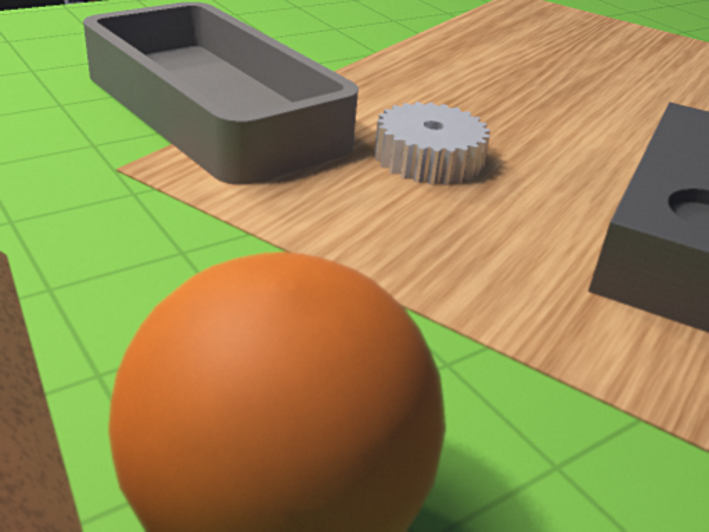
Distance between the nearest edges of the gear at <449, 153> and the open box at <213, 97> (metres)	0.01
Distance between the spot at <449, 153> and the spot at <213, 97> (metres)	0.11
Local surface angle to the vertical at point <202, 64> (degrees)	90
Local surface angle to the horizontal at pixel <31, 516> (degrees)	53
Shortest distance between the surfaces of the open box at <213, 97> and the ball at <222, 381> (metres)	0.12
